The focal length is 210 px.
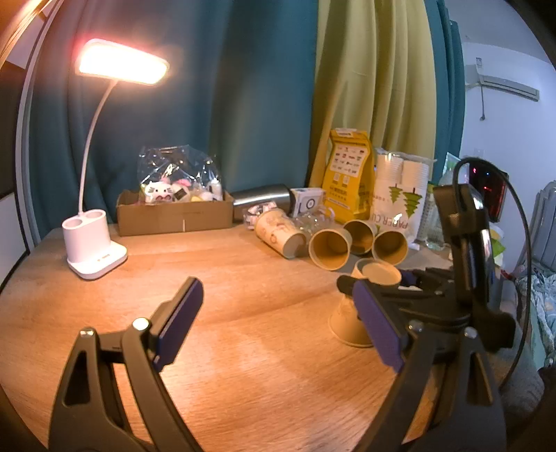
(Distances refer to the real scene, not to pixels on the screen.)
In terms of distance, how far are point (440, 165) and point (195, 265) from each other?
1.344 metres

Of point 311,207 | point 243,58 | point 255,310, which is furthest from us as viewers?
point 311,207

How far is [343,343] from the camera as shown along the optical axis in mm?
208

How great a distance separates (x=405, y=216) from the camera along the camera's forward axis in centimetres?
46.7

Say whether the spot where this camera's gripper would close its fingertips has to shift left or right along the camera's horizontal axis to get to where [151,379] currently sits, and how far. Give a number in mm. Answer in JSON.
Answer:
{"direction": "left", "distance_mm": 39}

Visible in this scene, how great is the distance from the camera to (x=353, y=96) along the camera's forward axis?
579 millimetres

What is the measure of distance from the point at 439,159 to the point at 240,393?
4.479 ft

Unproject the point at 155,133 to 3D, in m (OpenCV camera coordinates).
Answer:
(-0.282, -0.217, 0.403)

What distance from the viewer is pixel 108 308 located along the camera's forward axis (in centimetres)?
18.9

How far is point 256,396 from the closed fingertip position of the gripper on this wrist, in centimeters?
11.3

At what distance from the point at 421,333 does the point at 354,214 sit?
1.713 feet

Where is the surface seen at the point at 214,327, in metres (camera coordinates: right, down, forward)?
(-0.069, 0.113, 0.213)

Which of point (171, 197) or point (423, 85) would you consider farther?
point (423, 85)

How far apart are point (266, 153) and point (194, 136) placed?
19.3 centimetres

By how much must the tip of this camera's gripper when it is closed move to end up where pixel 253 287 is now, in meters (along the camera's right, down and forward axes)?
(-0.033, 0.052, 0.164)

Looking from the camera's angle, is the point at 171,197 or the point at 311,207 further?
the point at 311,207

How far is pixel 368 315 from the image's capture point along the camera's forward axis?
0.309ft

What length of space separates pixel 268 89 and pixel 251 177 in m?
0.238

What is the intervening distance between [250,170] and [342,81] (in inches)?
14.98

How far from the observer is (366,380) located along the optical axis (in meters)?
0.157

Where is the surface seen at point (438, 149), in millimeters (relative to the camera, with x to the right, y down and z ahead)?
(923, -442, 898)

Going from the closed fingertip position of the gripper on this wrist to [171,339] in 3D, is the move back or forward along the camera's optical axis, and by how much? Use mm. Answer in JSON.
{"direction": "back", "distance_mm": 57}

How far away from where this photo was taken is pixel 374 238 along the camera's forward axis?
0.389 meters

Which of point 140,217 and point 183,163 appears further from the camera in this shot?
point 183,163

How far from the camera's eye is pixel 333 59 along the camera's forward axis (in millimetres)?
481

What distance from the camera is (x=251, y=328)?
0.221m

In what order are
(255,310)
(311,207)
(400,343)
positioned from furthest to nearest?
(311,207) → (255,310) → (400,343)
